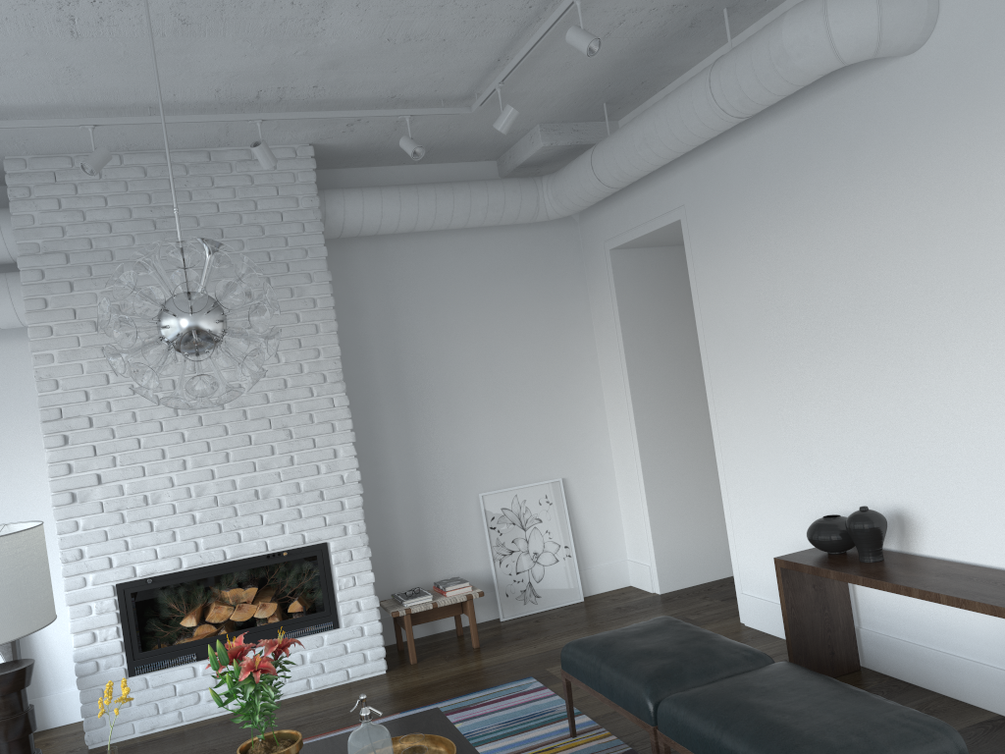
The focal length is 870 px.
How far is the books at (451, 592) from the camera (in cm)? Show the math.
Opposite edges: (433, 592), (473, 590)
True size ≈ 25.6 cm
Size in pixels = √((473 − 433)² + (592 − 590)²) = 40 px
Distance from the camera = focal length × true size ÷ size in pixels = 870 × 25.6 ÷ 40 = 556.8 cm
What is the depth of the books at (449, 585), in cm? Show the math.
Opposite edges: (434, 589), (468, 581)
True size ≈ 23.1 cm
Size in pixels = √((468 − 434)² + (589 − 581)²) = 35 px
Distance from the camera = focal length × true size ÷ size in pixels = 870 × 23.1 ÷ 35 = 574.2 cm
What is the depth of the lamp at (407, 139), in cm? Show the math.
Opposite edges: (404, 116), (423, 157)
True size ≈ 24.5 cm
Size in pixels = √((423 − 404)² + (157 − 116)²) = 45 px
Distance from the camera = focal length × true size ÷ size in pixels = 870 × 24.5 ÷ 45 = 473.7 cm
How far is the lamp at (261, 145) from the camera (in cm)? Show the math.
Opposite edges: (254, 121), (273, 169)
True size ≈ 26.5 cm
Size in pixels = √((273 − 254)² + (169 − 121)²) = 52 px
Distance from the camera = focal length × true size ÷ size in pixels = 870 × 26.5 ÷ 52 = 443.4 cm
